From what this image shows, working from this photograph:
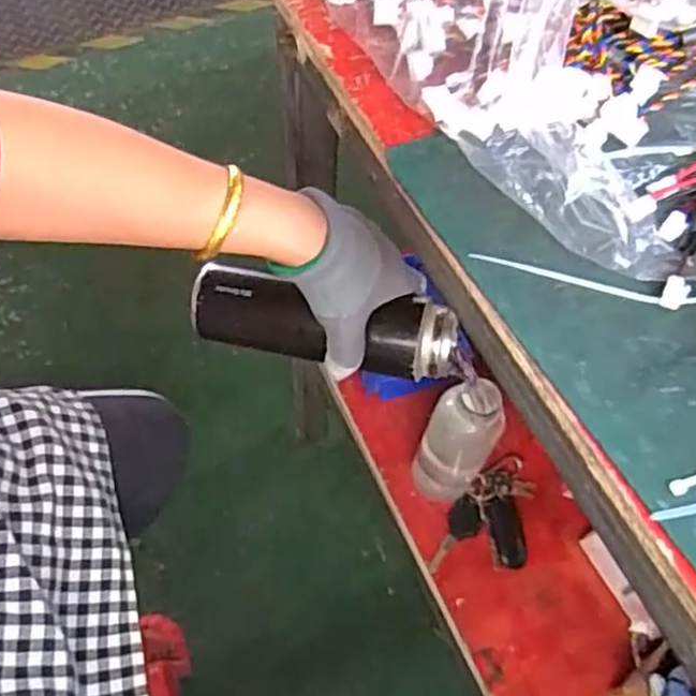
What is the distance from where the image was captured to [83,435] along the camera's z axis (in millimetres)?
644

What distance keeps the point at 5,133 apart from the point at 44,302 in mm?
960

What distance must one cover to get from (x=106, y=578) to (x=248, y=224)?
333mm

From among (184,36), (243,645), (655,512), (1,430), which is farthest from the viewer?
(184,36)

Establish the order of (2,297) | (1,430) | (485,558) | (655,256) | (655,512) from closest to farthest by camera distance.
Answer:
(655,512) → (655,256) → (1,430) → (485,558) → (2,297)

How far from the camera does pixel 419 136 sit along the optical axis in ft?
1.424

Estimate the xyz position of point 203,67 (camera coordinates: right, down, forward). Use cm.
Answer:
(-31.3, -60.4, 152.5)

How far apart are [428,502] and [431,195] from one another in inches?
16.00

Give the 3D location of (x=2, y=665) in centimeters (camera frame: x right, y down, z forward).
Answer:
(-22.1, 19.9, 48.1)

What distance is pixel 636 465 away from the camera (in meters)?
0.340

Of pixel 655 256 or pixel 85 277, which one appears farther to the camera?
pixel 85 277

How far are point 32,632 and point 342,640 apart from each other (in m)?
0.595

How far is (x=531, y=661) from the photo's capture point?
689mm

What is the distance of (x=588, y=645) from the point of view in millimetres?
697

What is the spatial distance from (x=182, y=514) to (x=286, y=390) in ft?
0.794

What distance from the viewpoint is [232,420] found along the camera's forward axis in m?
1.157

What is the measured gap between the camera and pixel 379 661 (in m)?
1.016

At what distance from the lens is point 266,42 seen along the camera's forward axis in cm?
157.2

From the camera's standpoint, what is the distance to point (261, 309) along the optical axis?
0.570m

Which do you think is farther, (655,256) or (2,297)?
(2,297)

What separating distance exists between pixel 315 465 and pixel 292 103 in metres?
0.641

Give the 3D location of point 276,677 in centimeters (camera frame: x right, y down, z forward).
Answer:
(-9.7, 42.1, 100.8)
